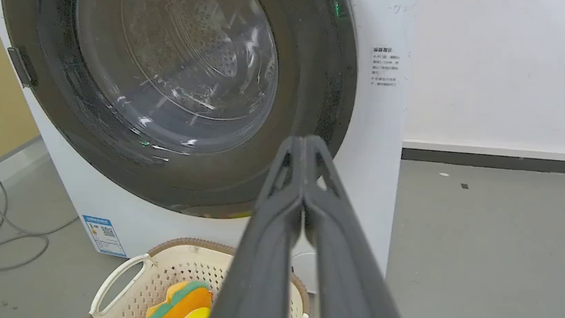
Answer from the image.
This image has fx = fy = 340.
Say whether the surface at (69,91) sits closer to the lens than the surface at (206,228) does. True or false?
true
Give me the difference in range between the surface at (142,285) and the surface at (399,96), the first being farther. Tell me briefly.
Roughly 19.8 centimeters.
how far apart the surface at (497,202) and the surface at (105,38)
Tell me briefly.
I'd say 93.5 centimeters.
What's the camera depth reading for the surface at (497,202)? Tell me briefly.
The camera is 84.9 centimeters from the surface at (497,202).
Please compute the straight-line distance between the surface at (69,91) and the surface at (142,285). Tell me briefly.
Somewhere around 33.3 centimeters.
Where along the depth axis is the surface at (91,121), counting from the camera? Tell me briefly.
About 52.7 centimeters from the camera.
